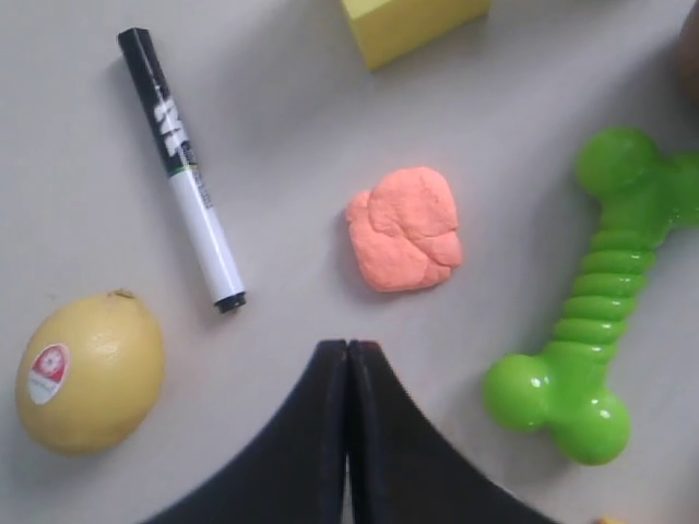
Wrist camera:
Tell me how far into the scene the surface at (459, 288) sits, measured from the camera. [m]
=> From where the picture was taken, the surface at (459, 288) is about 0.25 metres away.
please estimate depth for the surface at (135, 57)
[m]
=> The scene depth at the surface at (135, 57) is 0.26 metres.
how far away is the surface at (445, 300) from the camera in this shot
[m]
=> The surface at (445, 300) is at a depth of 0.25 metres.
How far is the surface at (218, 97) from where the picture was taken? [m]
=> The camera is separated from the surface at (218, 97) by 0.27 metres.
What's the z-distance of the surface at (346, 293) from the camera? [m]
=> The camera is separated from the surface at (346, 293) by 0.26 metres.
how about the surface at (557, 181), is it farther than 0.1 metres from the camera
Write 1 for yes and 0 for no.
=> 1
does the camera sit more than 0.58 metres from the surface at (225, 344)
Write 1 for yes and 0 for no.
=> 0
